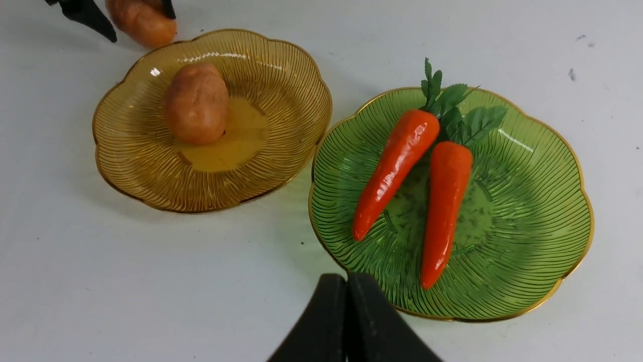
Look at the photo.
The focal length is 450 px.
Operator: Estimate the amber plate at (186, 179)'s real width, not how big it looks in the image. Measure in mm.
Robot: Something like 256mm.
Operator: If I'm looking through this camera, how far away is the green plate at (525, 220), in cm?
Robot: Depth: 44.4cm.
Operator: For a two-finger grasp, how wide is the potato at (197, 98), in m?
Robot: Just about 0.066m.
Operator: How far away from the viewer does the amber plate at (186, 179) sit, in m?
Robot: Maybe 0.483m.
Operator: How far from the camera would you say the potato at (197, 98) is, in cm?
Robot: Around 47.4cm.
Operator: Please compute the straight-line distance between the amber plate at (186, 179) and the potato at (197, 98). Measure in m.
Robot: ~0.085m
